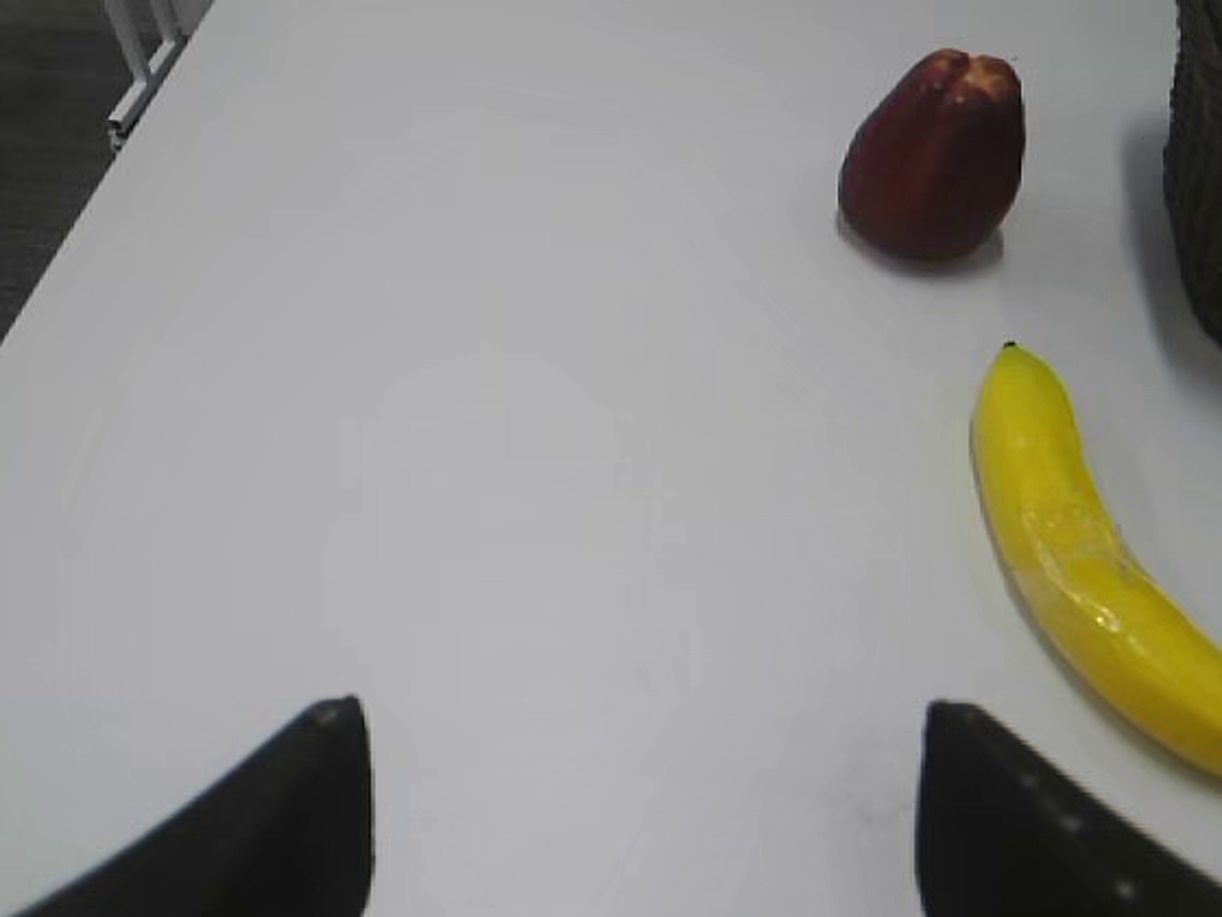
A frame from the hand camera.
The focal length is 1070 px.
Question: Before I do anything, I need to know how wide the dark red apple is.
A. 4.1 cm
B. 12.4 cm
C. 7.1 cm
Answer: C

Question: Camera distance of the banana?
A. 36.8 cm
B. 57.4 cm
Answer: A

